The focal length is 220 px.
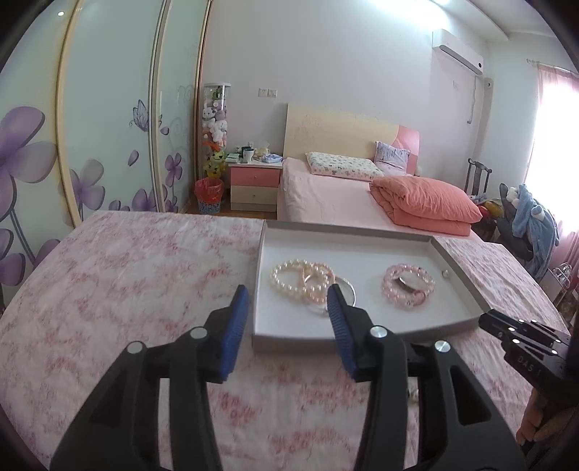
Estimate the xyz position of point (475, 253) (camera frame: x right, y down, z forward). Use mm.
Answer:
(470, 42, 412)

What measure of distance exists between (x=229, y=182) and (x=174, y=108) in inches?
34.47

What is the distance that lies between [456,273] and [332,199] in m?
1.108

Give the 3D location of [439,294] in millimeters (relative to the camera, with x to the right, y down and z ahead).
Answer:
(236, 91, 282)

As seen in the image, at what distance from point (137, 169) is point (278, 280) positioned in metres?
1.267

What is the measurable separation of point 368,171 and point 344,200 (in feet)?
1.911

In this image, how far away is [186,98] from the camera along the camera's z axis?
151.8cm

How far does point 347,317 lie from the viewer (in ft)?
0.271

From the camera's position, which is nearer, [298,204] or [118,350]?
[118,350]

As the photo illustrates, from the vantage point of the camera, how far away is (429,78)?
1688 millimetres

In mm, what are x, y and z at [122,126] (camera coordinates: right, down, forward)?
(-873, -575, 813)

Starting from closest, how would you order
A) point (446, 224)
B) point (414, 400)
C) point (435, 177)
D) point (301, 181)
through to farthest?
point (414, 400) < point (446, 224) < point (301, 181) < point (435, 177)

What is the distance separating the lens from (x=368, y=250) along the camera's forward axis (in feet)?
1.191

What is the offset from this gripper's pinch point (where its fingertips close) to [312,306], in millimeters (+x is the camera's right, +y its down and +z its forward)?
(28, 47, 121)

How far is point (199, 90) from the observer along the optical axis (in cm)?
168.3

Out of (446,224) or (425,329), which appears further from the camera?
(446,224)

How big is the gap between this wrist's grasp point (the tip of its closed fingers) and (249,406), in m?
0.114

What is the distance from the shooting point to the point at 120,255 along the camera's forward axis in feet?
0.907

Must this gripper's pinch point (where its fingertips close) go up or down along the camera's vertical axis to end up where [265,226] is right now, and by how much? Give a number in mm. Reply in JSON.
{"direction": "up", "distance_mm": 50}

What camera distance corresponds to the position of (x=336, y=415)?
0.143 m

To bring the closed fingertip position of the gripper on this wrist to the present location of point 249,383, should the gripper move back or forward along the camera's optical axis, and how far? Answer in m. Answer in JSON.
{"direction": "forward", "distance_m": 0.033}

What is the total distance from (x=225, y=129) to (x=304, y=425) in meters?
2.121

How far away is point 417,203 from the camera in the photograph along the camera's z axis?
1.081 meters

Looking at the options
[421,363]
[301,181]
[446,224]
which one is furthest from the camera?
[301,181]

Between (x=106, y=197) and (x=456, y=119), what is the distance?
3.482 metres

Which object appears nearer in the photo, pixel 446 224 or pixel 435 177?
pixel 446 224

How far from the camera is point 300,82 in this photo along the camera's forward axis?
177.0 cm
